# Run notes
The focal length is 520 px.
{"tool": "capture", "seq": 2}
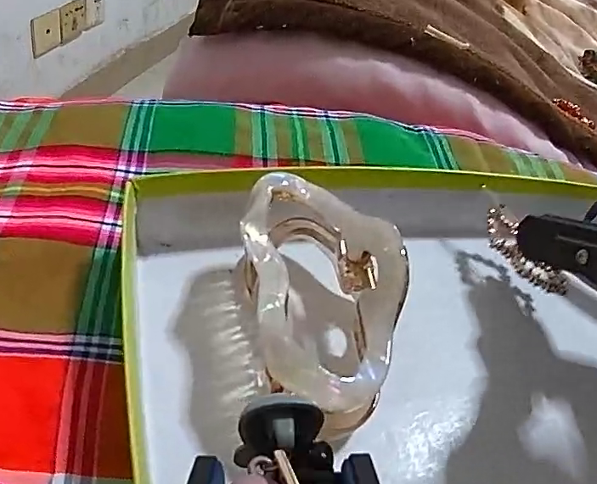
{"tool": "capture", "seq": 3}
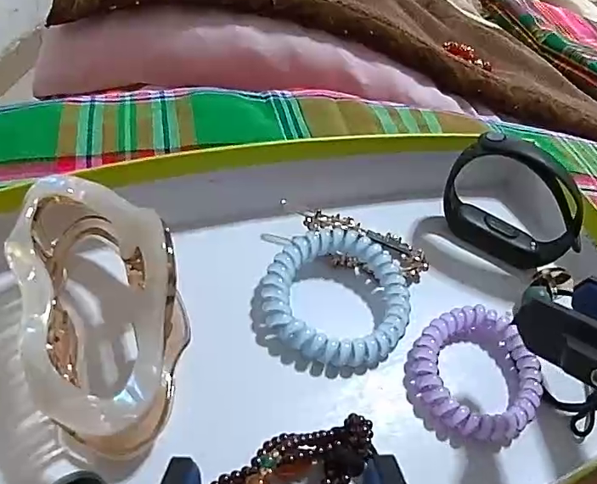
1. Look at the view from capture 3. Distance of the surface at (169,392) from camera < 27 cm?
Yes.
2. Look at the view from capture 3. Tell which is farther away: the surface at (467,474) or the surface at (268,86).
The surface at (268,86).
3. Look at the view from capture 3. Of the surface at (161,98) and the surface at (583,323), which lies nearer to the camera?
The surface at (583,323).
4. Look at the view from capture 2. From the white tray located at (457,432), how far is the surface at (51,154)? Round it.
22 cm.
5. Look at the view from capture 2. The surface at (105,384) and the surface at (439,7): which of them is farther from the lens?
The surface at (439,7).
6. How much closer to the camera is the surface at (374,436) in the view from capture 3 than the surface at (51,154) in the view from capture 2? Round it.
8 cm.
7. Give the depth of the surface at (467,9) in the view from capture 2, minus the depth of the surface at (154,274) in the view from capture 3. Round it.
38 cm.
